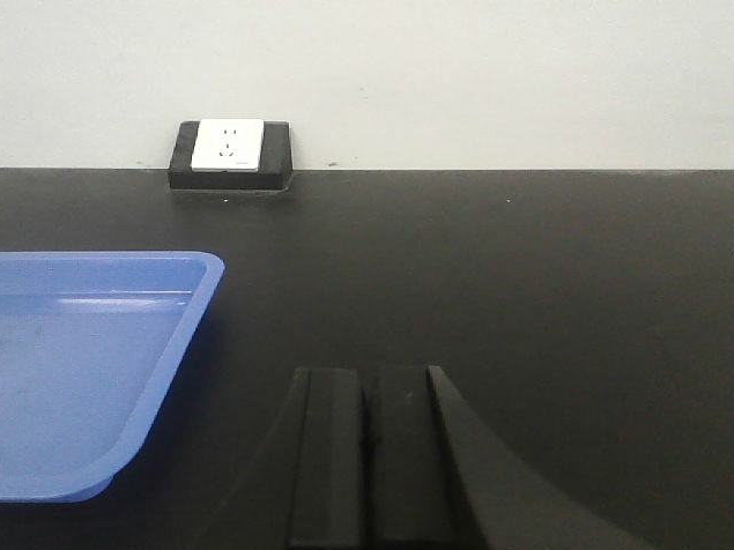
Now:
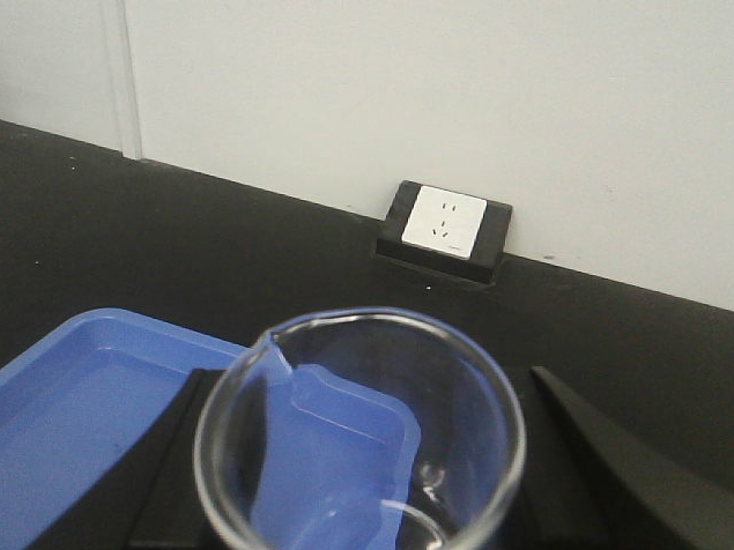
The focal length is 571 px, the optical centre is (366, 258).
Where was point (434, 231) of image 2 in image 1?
[220, 154]
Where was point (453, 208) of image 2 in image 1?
[234, 132]
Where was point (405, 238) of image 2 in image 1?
[194, 165]
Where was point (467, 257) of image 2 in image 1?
[256, 168]
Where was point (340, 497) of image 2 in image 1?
out of view
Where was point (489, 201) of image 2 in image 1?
[266, 121]
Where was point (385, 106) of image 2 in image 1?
[145, 52]
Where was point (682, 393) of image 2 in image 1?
[448, 218]
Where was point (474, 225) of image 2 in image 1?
[257, 141]
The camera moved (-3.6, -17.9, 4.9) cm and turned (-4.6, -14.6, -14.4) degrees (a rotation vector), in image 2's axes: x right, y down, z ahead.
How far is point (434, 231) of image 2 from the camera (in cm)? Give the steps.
Same point in image 1: (220, 154)
Lens distortion: small
Corrected for the turn = (220, 154) rotated by (4.6, 14.6, 14.4) degrees = (402, 94)
Parallax in y = 94 - 231 = -137 px
Pixels from centre = 94 - 258 = -164 px
Depth = (focal length * move down - pixels from centre * move ahead) / parallax = (571 * (-17.9) - (-164) * 4.9) / (-137) = (-10220.9 - (-803.6)) / (-137) = -9417.3 / (-137) = 68.7 cm
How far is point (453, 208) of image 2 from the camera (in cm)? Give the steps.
Same point in image 1: (234, 132)
Lens distortion: small
Corrected for the turn = (234, 132) rotated by (4.6, 14.6, 14.4) degrees = (420, 75)
Parallax in y = 75 - 208 = -133 px
Pixels from centre = 75 - 258 = -183 px
Depth = (focal length * move down - pixels from centre * move ahead) / parallax = (571 * (-17.9) - (-183) * 4.9) / (-133) = (-10220.9 - (-896.7)) / (-133) = -9324.2 / (-133) = 70.1 cm
